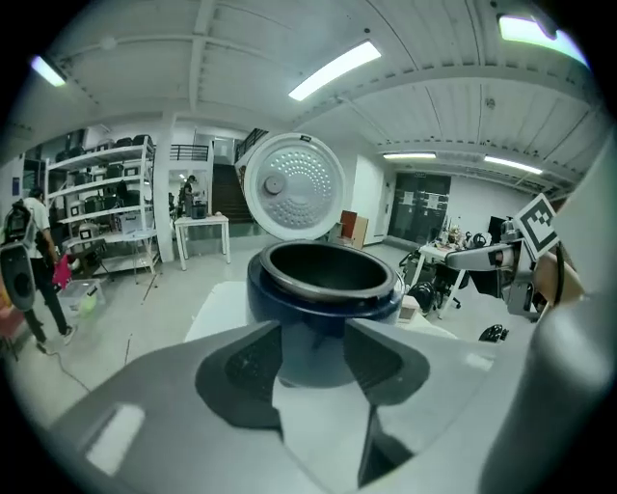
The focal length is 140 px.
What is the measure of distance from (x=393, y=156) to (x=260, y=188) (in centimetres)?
376.0

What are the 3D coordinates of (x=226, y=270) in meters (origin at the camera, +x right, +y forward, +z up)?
(-1.311, 2.094, -0.332)

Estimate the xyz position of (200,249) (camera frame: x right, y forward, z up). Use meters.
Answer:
(-2.203, 2.528, 0.004)

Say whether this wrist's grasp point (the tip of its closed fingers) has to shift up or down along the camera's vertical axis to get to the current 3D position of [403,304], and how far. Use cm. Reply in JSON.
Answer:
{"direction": "down", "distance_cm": 11.1}

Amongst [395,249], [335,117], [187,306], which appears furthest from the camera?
[395,249]

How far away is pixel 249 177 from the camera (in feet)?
0.90

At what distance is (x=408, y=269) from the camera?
1.82 meters

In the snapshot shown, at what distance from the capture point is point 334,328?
0.14 meters

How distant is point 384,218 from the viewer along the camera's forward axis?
4.36 m

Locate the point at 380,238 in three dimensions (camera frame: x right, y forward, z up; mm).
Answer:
(2374, 4570, 363)

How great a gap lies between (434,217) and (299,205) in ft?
16.93

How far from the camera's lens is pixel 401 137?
2439 millimetres

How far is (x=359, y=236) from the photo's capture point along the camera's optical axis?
11.546 feet

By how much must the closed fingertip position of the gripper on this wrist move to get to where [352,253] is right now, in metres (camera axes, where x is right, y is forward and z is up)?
(0.085, 0.198, 0.045)

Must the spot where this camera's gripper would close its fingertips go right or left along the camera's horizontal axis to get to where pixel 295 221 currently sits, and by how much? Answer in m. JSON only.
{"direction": "left", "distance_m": 0.043}

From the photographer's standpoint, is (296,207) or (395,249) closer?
(296,207)

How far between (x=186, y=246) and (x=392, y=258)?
15.357 feet

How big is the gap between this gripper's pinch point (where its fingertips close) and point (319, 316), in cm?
3.5

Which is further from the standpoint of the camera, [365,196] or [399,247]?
[399,247]

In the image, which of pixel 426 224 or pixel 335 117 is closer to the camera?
pixel 335 117

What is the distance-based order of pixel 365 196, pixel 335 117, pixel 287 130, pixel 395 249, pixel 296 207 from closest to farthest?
pixel 296 207 → pixel 335 117 → pixel 287 130 → pixel 365 196 → pixel 395 249

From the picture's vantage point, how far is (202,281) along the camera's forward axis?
68.58 inches

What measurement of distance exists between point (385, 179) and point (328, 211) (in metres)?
4.58

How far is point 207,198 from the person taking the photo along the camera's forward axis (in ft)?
12.94

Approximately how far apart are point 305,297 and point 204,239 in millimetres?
3328

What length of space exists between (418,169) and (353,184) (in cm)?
245.7

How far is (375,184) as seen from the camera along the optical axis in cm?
362.0
